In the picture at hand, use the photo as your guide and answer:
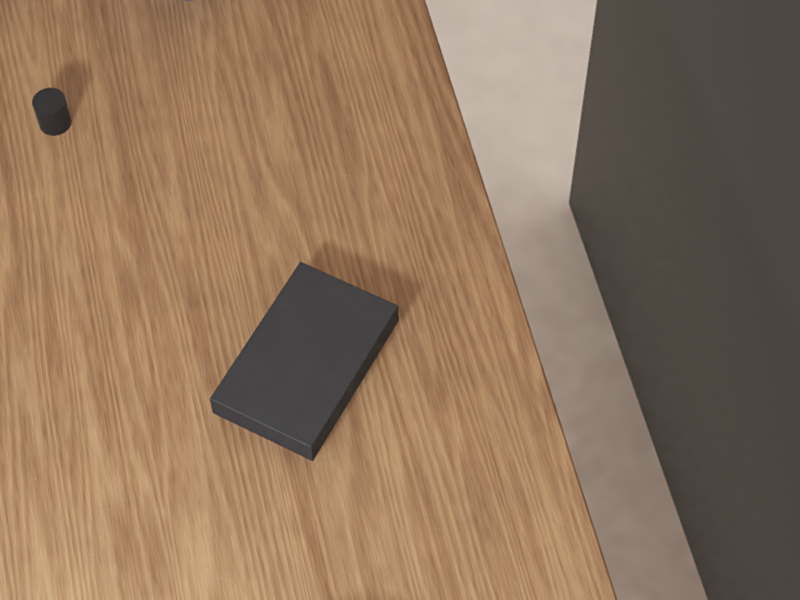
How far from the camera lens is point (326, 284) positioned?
4.376ft

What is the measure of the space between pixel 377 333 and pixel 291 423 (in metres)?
0.102

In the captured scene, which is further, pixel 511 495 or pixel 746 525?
pixel 746 525

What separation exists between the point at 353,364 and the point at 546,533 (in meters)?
0.197

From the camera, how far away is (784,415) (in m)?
1.715

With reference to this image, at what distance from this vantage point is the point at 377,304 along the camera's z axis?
132.4 cm

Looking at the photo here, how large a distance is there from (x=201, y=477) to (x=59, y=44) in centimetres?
45.3

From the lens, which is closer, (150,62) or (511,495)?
(511,495)

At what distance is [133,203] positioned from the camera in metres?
1.407

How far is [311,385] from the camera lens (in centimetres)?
128.7

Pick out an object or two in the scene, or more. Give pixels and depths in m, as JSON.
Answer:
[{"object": "box", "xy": [305, 360], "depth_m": 1.298}]

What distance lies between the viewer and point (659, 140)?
1956 mm

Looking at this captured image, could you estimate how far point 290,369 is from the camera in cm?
129.4

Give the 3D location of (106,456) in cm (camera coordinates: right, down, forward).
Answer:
(-22.6, 12.1, 128.5)

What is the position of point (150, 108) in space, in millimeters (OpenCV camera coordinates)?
(-218, -167, 1458)

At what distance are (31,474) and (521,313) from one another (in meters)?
0.406

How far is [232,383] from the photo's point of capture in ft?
4.226

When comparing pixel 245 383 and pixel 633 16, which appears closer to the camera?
pixel 245 383
